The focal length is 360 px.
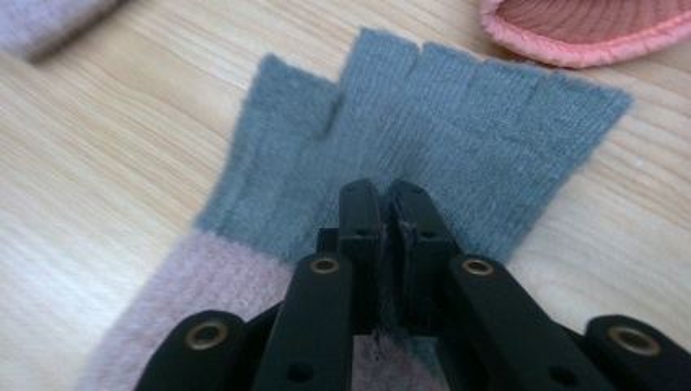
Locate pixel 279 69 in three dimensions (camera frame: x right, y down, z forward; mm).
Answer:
(-25, -47, 133)

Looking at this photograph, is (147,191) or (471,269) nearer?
(471,269)

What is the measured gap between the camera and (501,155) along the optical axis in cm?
11.0

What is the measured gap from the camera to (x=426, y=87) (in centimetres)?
12.3

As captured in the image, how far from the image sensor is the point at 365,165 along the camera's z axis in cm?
11.0

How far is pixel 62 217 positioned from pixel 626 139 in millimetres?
205

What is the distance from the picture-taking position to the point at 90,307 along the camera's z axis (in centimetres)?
10.9

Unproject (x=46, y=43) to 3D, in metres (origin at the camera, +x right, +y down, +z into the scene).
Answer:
(-0.114, -0.058, 0.135)

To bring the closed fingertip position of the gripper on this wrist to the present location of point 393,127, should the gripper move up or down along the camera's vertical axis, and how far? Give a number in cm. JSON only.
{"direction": "up", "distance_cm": 2.8}

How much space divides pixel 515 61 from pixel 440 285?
101 mm

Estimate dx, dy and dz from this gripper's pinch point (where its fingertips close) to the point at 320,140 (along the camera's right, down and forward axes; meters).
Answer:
(-0.017, -0.024, 0.002)

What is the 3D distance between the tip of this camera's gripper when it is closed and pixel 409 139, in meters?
0.027

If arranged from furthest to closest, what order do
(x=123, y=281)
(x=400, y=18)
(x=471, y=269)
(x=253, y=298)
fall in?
(x=400, y=18), (x=123, y=281), (x=253, y=298), (x=471, y=269)

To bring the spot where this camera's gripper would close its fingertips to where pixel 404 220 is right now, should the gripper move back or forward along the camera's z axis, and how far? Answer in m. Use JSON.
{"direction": "back", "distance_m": 0.027}

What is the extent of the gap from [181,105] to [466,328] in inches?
4.99

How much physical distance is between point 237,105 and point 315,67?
0.111 feet

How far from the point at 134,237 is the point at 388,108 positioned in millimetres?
95

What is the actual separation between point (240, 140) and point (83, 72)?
7.4 cm

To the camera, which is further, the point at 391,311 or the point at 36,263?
the point at 36,263

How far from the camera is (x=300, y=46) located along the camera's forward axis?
14.7cm

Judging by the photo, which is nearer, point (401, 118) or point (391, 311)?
point (391, 311)

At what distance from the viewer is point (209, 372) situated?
0.162 feet

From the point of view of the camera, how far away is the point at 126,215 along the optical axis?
0.120 meters

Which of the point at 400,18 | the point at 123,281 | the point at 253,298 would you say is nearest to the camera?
the point at 253,298

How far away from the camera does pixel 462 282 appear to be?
6.6cm

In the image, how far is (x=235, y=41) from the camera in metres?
0.148

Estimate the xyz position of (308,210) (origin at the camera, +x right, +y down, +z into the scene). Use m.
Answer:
(-0.010, 0.005, 0.101)
